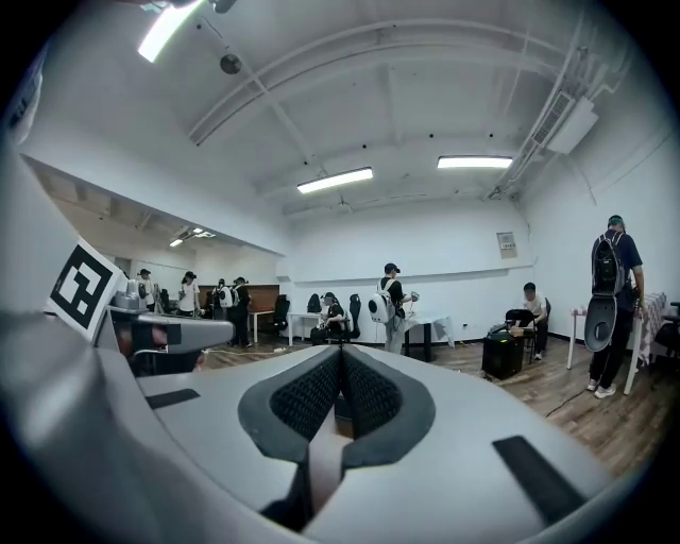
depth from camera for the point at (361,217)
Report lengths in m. 4.111 m
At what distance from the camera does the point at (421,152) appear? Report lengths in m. 2.466 m
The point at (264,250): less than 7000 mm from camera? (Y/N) Y
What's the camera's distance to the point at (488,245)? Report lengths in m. 2.913 m
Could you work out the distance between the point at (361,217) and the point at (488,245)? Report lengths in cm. 317.6 cm
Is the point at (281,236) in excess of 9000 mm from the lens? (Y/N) N
